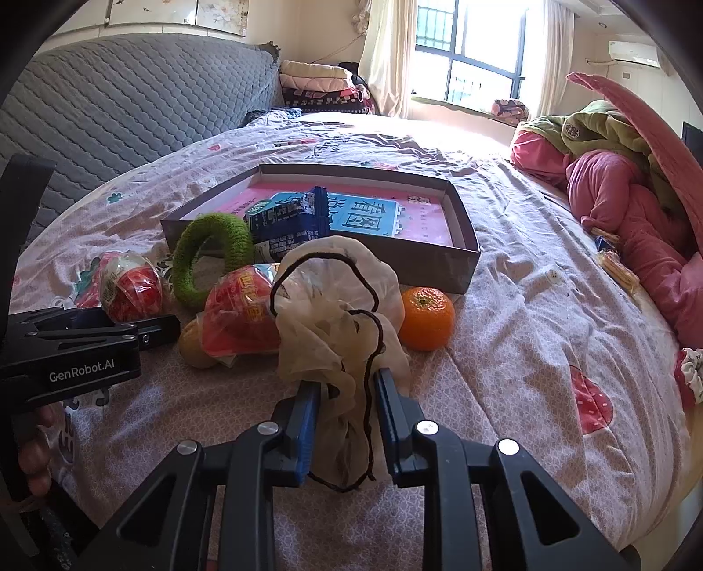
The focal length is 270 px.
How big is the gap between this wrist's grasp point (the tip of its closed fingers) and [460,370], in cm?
7.0

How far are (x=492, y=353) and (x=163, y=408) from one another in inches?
8.09

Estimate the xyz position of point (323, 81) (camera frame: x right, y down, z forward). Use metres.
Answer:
(-0.179, -1.581, 1.383)

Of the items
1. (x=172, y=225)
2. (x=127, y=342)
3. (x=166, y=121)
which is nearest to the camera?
(x=127, y=342)

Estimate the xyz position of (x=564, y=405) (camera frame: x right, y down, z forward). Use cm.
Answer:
(13.4, 6.1, 11.9)

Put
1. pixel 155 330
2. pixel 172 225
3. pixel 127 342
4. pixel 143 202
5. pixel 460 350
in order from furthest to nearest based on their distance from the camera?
pixel 143 202 > pixel 172 225 > pixel 460 350 > pixel 155 330 > pixel 127 342

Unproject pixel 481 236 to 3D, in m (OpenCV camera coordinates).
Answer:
(0.157, -0.085, 0.286)

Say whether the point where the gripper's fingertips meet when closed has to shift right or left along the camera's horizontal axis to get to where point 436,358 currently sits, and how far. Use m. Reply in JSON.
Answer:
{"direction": "right", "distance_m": 0.053}

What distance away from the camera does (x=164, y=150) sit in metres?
0.663

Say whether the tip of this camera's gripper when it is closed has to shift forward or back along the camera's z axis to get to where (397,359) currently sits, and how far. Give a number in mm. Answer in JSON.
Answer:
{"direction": "back", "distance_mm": 21}

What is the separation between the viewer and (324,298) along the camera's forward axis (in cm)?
10.4

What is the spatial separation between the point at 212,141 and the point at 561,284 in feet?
3.022

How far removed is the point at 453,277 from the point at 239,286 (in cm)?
15.3

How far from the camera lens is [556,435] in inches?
4.39

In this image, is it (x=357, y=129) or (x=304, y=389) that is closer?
(x=304, y=389)

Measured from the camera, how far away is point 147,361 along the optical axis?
143mm

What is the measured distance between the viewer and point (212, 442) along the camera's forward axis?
11.0cm

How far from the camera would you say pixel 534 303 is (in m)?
0.208

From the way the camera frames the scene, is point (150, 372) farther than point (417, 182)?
No

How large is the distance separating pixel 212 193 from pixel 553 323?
1.330 ft

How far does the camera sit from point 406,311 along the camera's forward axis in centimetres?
15.2

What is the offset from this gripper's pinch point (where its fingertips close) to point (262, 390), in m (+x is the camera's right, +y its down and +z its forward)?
(-0.048, 0.009, 0.008)

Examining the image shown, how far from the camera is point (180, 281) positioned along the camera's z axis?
0.577 ft

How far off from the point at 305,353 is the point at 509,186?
1.988ft

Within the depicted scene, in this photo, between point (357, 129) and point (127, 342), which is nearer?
point (127, 342)

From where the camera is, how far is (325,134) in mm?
680

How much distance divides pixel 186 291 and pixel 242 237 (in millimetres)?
61
